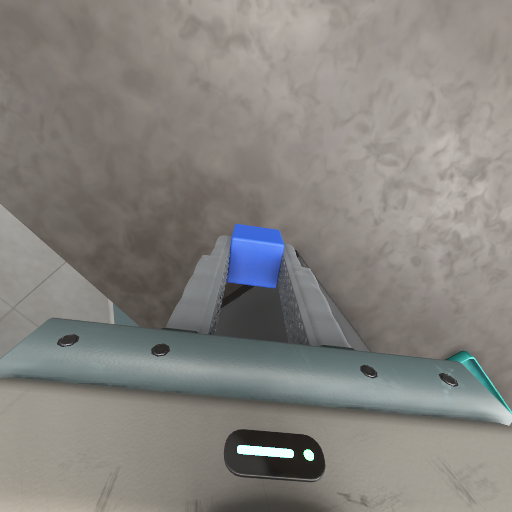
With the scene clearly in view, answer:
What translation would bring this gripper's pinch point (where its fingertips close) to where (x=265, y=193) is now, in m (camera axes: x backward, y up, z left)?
(-0.178, 0.093, -0.016)

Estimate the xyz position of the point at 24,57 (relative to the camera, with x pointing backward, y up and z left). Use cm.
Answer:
(-31.9, 24.9, 29.1)

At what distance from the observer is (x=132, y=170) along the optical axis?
37.1 centimetres

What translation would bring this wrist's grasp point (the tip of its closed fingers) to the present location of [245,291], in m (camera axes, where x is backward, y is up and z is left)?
(-0.208, -0.060, 0.016)

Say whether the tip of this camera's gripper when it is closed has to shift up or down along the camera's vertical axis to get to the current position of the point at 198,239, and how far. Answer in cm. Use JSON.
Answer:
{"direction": "up", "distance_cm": 2.4}

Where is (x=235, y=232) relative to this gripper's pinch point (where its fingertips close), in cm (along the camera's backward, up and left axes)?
(2.3, 1.5, 1.4)

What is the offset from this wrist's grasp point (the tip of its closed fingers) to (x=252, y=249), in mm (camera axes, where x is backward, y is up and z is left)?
(30, 2, 1)

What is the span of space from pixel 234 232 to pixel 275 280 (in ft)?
0.15

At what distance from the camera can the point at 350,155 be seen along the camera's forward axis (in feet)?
1.21

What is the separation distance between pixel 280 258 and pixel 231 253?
3.5cm

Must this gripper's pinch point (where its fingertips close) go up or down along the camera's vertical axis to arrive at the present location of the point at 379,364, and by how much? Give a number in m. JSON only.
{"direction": "down", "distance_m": 0.035}

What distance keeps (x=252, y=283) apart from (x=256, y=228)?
0.04 metres

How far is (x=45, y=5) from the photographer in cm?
30.0

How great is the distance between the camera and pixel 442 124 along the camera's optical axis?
354 millimetres

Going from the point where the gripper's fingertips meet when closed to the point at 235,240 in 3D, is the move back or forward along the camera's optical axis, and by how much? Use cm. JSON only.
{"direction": "back", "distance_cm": 3.3}

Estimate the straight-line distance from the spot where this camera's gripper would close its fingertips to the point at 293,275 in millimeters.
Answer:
64

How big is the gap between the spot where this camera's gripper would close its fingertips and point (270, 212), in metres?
0.20

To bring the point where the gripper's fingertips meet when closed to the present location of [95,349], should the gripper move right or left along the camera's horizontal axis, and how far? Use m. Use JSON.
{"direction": "left", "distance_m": 0.040}

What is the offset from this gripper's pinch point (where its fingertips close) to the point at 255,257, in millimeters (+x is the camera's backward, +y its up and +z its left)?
(28, -3, -1)

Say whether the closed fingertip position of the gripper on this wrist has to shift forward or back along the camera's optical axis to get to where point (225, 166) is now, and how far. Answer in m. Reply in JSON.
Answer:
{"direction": "forward", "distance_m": 0.162}
